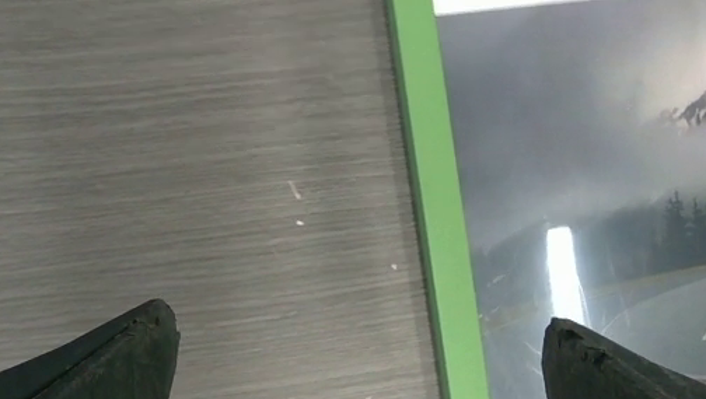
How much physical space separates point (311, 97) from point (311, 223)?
67 mm

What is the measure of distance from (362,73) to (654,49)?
0.545ft

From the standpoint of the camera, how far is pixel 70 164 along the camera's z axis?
12.52 inches

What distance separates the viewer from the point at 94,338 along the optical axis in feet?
0.400

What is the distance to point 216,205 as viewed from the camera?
32.2 cm

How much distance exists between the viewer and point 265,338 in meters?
0.318

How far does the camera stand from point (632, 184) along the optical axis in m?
0.335

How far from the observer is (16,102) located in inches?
12.54

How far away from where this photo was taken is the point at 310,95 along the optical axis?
33.0 cm

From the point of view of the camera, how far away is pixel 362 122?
331 mm

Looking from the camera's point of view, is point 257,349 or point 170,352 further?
point 257,349

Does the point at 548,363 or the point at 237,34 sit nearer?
the point at 548,363

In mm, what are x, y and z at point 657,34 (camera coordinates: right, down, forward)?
(172, -93, 342)

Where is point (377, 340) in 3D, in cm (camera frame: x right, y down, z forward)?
(1.3, 7.7, 32.2)

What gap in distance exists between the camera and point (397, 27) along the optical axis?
0.322 m

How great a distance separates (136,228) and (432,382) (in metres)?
0.177

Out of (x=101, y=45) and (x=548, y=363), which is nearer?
(x=548, y=363)

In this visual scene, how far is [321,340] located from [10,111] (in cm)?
19.8

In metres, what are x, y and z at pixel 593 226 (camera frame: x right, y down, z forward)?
(0.134, 0.015, 0.331)

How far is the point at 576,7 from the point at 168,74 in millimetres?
224

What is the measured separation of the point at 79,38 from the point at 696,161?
1.122 ft
